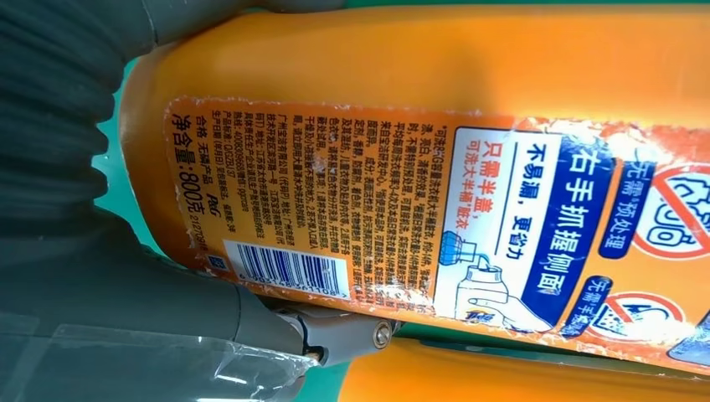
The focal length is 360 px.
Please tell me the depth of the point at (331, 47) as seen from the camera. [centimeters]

approx. 7.7 centimeters

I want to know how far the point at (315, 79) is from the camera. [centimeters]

approx. 7.7 centimeters

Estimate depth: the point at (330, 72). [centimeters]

approx. 7.7 centimeters

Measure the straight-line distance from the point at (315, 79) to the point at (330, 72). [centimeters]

approx. 0.4 centimeters

